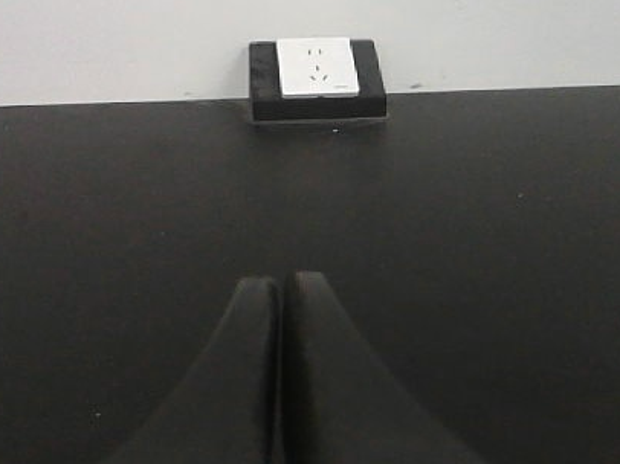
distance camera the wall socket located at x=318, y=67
about 83.2 centimeters
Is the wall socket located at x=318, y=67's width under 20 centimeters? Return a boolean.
true
